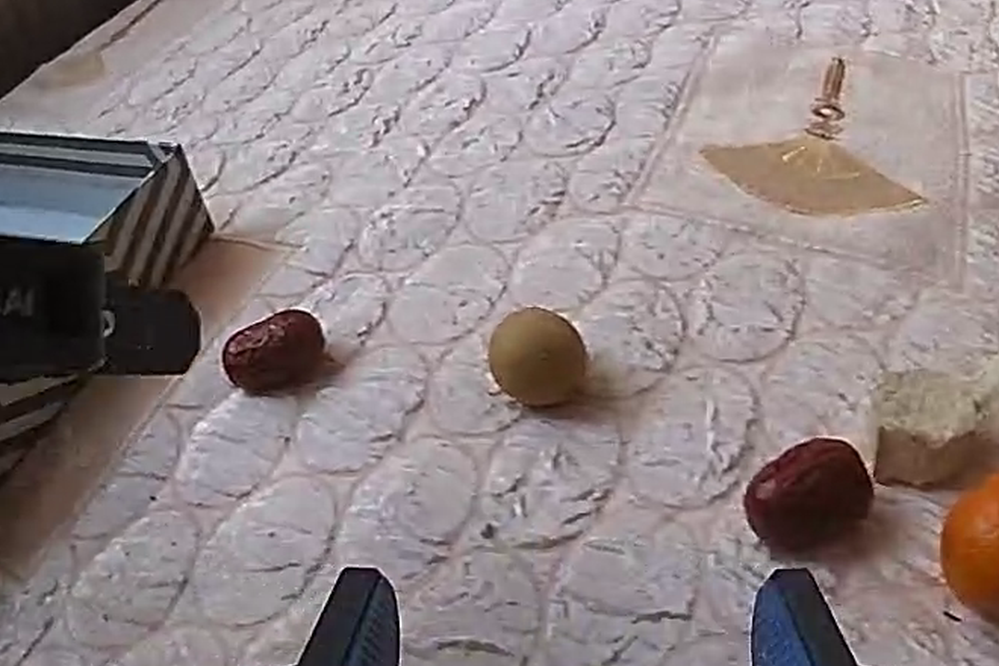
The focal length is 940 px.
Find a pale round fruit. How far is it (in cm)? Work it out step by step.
Position in the image: (532, 353)
Opposite edges: (488, 357), (588, 357)
Apparent size = 588 - 488 = 100 px
Physical size ≈ 2.4 cm
Depth = focal length × physical size / apparent size = 940 × 2.4 / 100 = 22.6 cm
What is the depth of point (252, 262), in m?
0.290
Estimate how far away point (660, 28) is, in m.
0.376
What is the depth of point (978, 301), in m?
0.245
